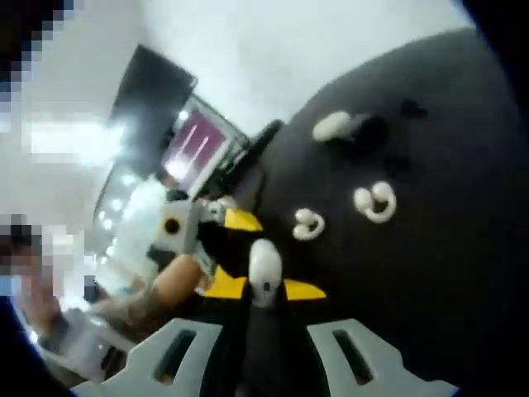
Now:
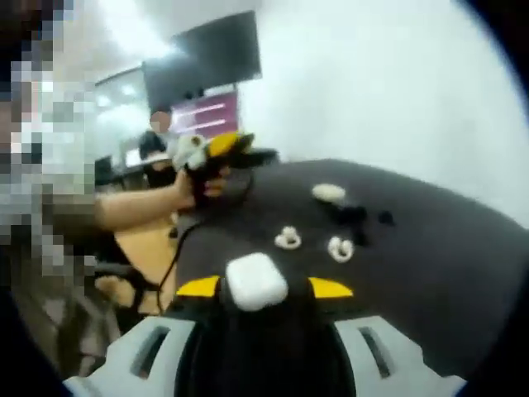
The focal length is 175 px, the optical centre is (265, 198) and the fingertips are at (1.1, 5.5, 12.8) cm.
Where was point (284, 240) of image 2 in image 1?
[304, 227]
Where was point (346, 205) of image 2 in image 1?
[353, 128]
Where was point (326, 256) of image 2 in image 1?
[363, 223]
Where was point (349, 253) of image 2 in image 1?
[390, 203]
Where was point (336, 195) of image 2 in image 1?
[337, 124]
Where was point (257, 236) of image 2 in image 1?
[281, 239]
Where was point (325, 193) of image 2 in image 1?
[325, 130]
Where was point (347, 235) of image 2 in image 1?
[377, 174]
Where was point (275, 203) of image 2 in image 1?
[287, 185]
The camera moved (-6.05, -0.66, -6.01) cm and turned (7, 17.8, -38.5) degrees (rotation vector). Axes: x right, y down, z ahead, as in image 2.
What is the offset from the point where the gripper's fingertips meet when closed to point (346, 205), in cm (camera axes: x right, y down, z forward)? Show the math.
Match in image 1: (353, 128)
Lens distortion: too large to triangulate
Depth ~ 23.9 cm
Right of the camera ~ 12.0 cm
Down from the camera ~ 1.0 cm
From the fingertips = (right, down, depth) - fingertips = (12.0, 1.0, 23.9) - (1.1, 5.5, 12.8) = (10.9, -4.5, 11.1) cm
Would the fingertips close on that exact spot? no
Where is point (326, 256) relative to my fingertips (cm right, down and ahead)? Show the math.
Match in image 1: (363, 223)
Lens distortion: large, but it has little effect on this depth
With the camera's turn undone = (363, 223) rotated by (-7, -17.8, 38.5) degrees = (266, 277)
Disparity in x = 266 - 326 = -60 px
Pixels from centre = 266 - 265 = 1 px
Depth = (focal length * move right - pixels from centre * move ahead) / disparity = (175 * (-6.05) - 1 * (-6.01)) / (-60) = (-1058.75 - (-6.01)) / (-60) = -1052.74 / (-60) = 17.5 cm
Right of the camera ~ 6.7 cm
Down from the camera ~ 6.3 cm
From the fingertips = (right, down, depth) - fingertips = (6.7, 6.3, 17.5) - (1.1, 5.5, 12.8) = (5.6, 0.8, 4.7) cm
Would the fingertips close on that exact spot? no
